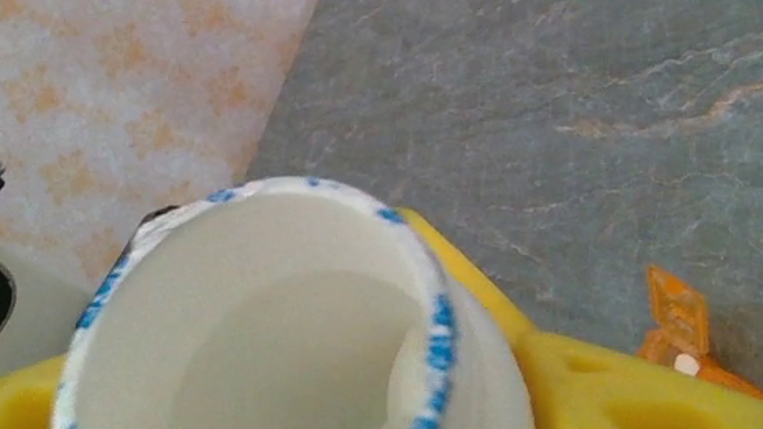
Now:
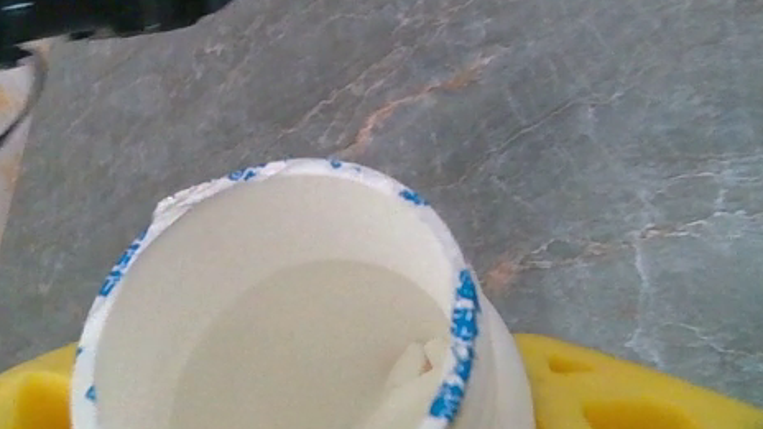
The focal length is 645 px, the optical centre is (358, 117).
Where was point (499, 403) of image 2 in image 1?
on the gripper
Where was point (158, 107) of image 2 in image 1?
[461, 22]
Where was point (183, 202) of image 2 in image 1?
moved
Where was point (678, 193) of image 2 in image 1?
out of view
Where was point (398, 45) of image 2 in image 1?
out of view
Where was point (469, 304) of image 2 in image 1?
on the gripper
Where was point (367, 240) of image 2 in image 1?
moved
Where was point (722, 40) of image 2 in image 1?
out of view
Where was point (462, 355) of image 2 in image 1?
on the gripper
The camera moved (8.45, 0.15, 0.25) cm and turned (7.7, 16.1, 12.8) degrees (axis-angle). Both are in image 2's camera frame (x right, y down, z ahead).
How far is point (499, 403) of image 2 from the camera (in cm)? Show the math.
Same point in image 1: it moves with the camera, so can't triangulate
Depth ≈ 6.2 cm
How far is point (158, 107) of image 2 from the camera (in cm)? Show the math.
Same point in image 1: (461, 22)
Lens distortion: small
Without the rotation = (461, 22) rotated by (-7.7, -16.1, -12.8) degrees = (266, 109)
Parallax in x = 266 − 158 = 108 px
Pixels from centre = 266 − 358 = -92 px
Depth = (focal length × move right − pixels from centre × move ahead) / parallax = (645 × 8.45 − (-92) × 0.25) / 108 = (5450.25 − (-23)) / 108 = 5473.25 / 108 = 50.7 cm
